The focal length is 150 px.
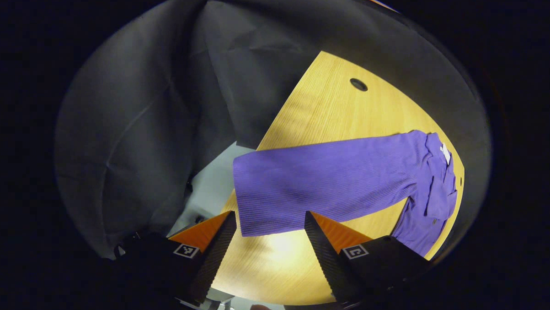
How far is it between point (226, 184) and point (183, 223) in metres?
0.406

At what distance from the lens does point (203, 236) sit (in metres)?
0.085

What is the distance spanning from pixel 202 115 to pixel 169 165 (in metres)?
0.278

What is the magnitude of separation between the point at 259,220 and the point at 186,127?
1.613ft

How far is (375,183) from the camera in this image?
0.211 meters

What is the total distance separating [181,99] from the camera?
1.300ft

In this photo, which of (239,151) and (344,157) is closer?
(344,157)

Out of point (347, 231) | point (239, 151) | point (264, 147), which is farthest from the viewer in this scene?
point (239, 151)

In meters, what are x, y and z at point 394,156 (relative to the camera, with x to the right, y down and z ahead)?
(0.254, 0.005, 0.234)

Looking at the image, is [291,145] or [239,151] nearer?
[291,145]

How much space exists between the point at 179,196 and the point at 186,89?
51.0 cm

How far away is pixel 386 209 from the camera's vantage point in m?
0.200

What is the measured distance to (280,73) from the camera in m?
0.523

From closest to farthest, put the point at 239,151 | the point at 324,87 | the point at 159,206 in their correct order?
1. the point at 324,87
2. the point at 159,206
3. the point at 239,151

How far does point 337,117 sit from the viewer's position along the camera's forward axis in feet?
0.861

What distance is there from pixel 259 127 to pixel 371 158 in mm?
661

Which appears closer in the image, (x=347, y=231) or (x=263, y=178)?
(x=347, y=231)

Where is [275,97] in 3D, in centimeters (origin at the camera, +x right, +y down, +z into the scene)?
(0.5, -30.1, 63.4)

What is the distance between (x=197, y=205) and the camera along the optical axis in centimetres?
72.6

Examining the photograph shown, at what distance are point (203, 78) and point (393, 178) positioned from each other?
661 mm

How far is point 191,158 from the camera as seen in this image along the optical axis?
60.5cm

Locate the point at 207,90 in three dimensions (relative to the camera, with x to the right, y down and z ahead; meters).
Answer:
(-0.264, -0.289, 0.483)

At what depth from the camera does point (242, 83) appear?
1.766 ft
